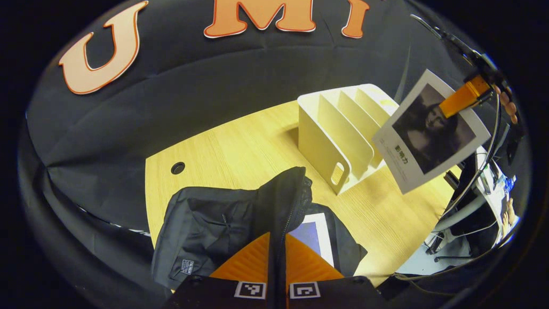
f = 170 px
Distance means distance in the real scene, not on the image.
The distance separating the spot at column 188, row 53 and the spot at column 268, row 93 is roughly 337 millimeters.
The distance between the lens and the spot at column 268, row 93 is 602 millimeters.
Between the spot at column 400, row 194 and the spot at column 272, row 63, the lens is nearest to the spot at column 400, row 194.
The camera is separated from the spot at column 224, row 67 by 433 millimeters.
From the lens, the spot at column 302, row 247 is about 106 millimeters away.
The spot at column 188, row 53 appears at a camera distance of 337 millimeters.
Looking through the camera, the spot at column 152, row 180 is about 470 millimeters away.
The segment joining the spot at column 272, row 63 and the spot at column 224, row 67 has a length of 162 millimeters.
